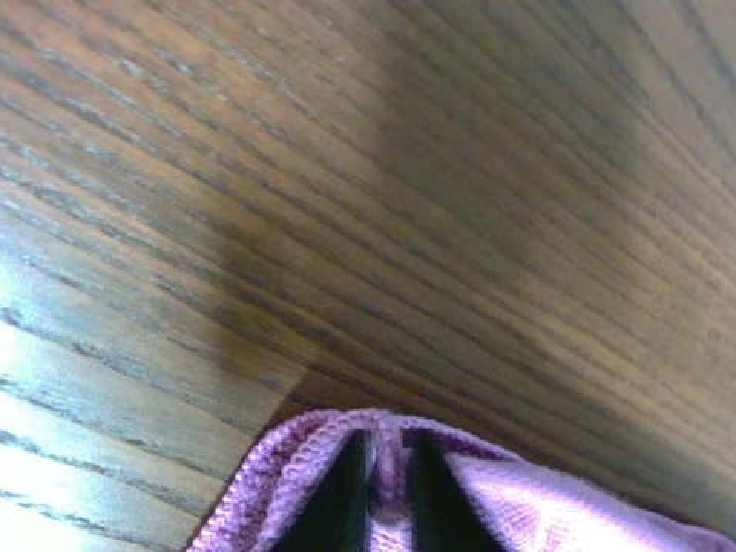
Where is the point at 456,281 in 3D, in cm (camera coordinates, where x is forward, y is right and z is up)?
(12.6, 2.2, -0.1)

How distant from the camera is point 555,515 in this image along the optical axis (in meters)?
0.148

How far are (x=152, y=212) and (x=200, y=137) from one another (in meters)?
0.018

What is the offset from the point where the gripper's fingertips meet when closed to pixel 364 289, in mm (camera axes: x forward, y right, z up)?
(23, -3, 31)

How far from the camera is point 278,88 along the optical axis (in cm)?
10.3

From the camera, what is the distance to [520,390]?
14.0cm

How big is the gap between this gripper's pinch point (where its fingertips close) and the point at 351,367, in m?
0.030

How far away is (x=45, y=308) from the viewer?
9.8cm

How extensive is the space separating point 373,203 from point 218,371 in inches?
2.02

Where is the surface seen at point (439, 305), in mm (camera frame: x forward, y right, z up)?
(126, 18, -8)

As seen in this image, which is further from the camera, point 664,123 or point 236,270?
point 664,123

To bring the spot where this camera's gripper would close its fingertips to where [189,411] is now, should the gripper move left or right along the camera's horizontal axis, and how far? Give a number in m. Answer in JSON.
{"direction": "left", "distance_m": 0.042}

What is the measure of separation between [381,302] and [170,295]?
4.7 centimetres

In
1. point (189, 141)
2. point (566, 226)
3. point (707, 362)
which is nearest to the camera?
point (189, 141)

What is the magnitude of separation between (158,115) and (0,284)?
4.3cm

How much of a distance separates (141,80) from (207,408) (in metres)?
0.069

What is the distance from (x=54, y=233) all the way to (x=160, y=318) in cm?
2.5

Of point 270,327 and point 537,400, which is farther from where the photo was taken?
point 537,400

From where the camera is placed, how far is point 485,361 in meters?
0.134

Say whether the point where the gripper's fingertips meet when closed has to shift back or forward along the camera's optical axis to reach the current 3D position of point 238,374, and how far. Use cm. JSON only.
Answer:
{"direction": "forward", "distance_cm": 1.8}

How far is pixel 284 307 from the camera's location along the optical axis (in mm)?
113

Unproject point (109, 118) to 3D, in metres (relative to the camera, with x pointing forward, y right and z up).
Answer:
(0.095, -0.049, 0.030)

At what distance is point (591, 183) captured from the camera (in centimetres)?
13.4

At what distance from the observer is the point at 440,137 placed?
11.7 centimetres

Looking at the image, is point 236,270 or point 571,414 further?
point 571,414

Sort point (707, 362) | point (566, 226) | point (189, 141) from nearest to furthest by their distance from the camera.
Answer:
point (189, 141) < point (566, 226) < point (707, 362)

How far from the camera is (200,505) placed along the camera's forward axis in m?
0.116
